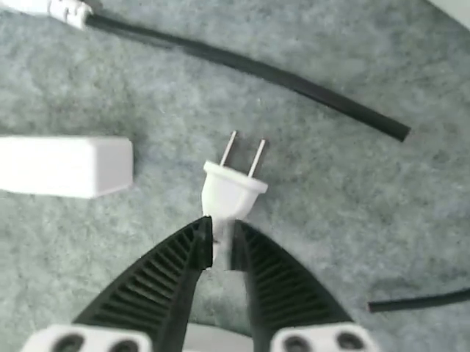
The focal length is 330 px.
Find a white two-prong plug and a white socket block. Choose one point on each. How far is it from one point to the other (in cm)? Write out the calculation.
White two-prong plug: at (233, 189), depth ≈ 12.3 cm
White socket block: at (67, 166), depth ≈ 11.5 cm
Difference in the image plane ≈ 5.8 cm
Depth difference = 12.3 - 11.5 = 0.8 cm
Distance = √(difference in the image plane² + depth difference²) = √(5.8² + 0.8²) = 5.9 cm
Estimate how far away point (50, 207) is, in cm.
15.1
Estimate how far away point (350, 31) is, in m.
0.12
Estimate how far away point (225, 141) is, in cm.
13.4
